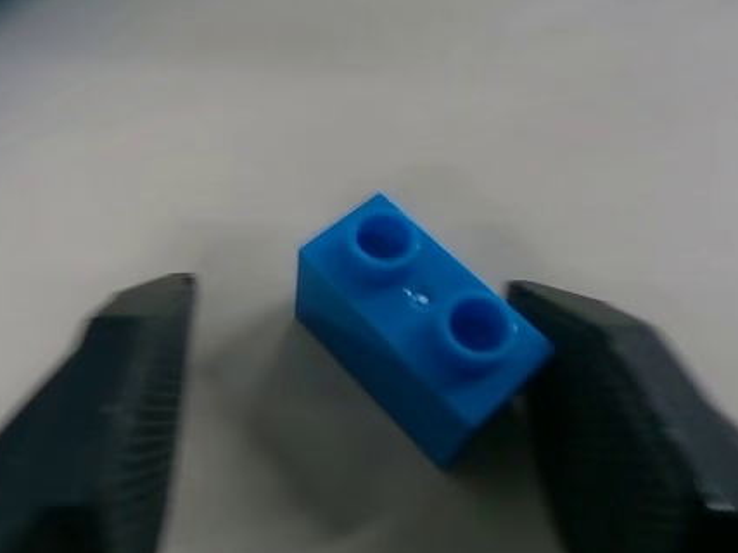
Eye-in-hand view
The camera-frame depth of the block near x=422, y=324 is 9 centimeters.
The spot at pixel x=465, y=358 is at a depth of 8 centimeters.
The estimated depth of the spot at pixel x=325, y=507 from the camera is 9 centimeters.
